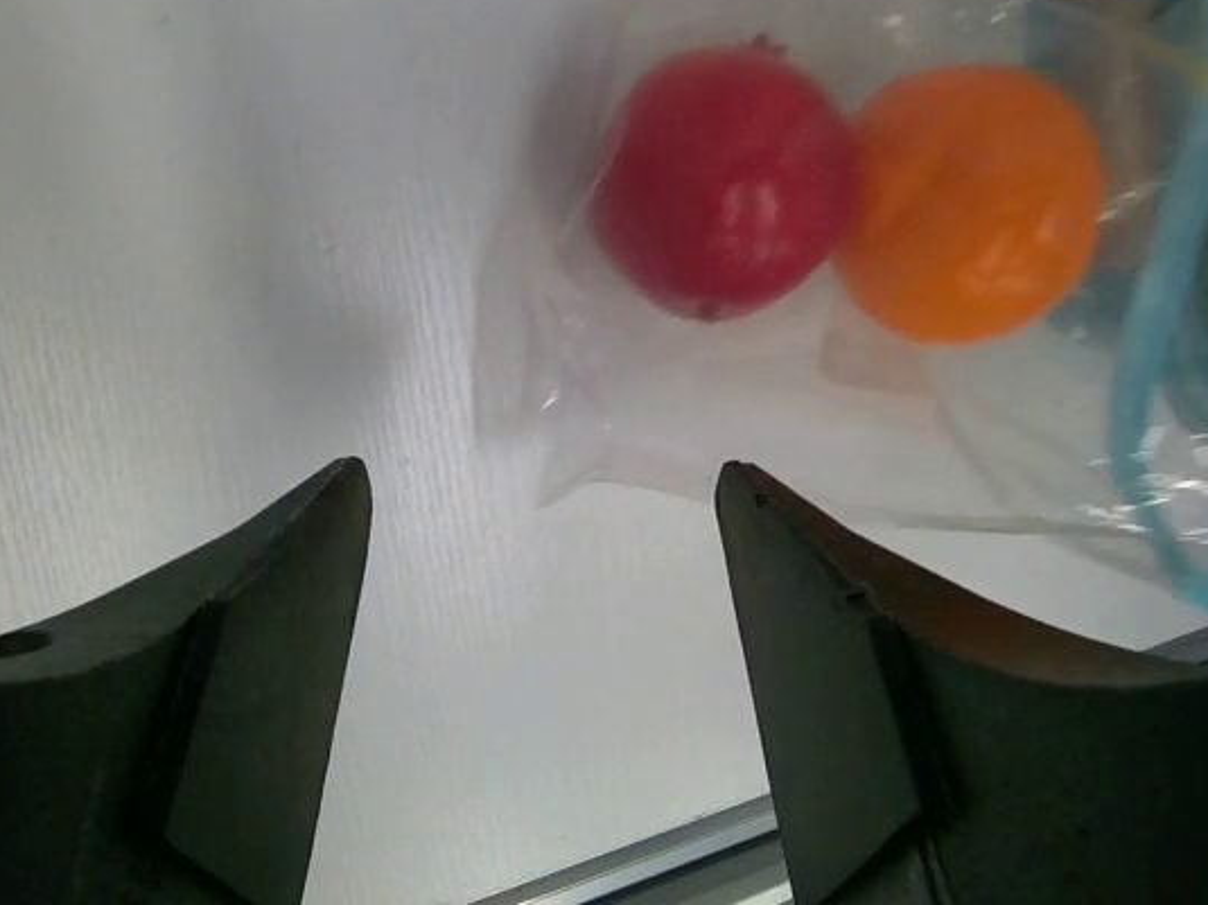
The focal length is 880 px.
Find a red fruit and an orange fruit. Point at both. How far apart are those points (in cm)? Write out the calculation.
Red fruit: at (725, 192), depth ~ 22.9 cm
Orange fruit: at (972, 238), depth ~ 24.3 cm
Difference across the image ~ 7.2 cm
Depth difference = 24.3 - 22.9 = 1.4 cm
Straight-line distance = sqrt(difference across the image**2 + depth difference**2) = sqrt(7.2**2 + 1.4**2) = 7.3 cm
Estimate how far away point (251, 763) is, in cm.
9.1
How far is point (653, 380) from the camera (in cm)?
31.0
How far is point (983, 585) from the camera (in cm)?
38.4
